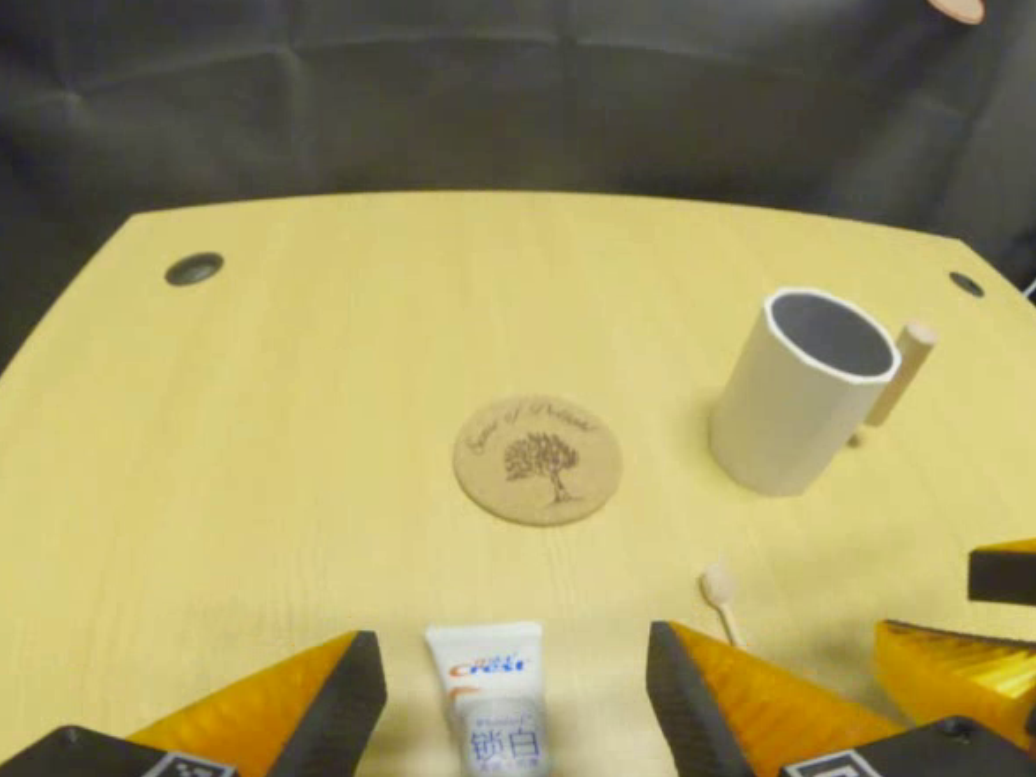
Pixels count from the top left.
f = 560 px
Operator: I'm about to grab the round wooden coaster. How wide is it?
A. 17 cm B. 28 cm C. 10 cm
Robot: C.
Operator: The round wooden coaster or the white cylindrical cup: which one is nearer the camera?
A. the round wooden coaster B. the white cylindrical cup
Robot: B.
